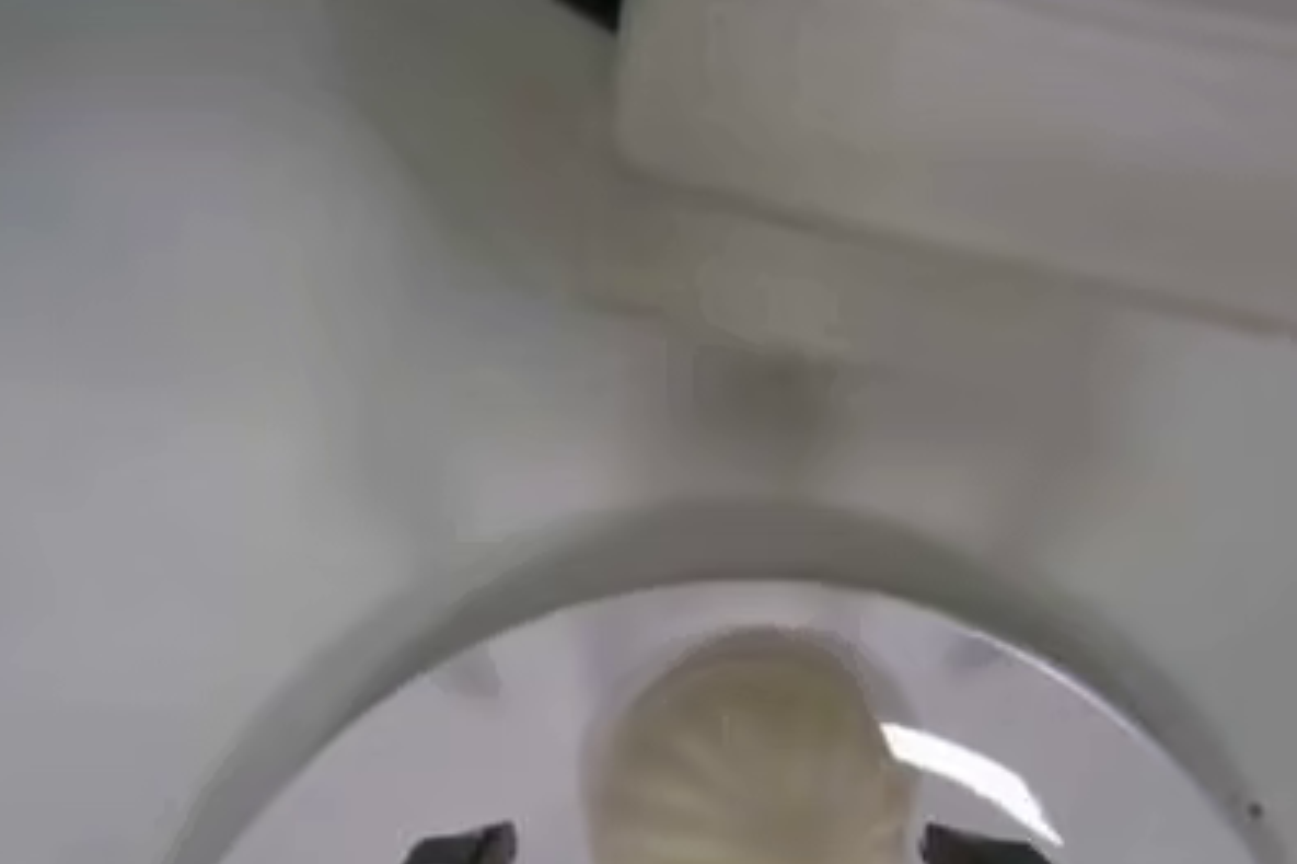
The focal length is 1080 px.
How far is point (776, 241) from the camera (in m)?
0.305
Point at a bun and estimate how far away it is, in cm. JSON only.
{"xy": [753, 790], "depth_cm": 26.6}
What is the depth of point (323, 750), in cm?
25.5
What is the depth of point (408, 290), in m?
0.295
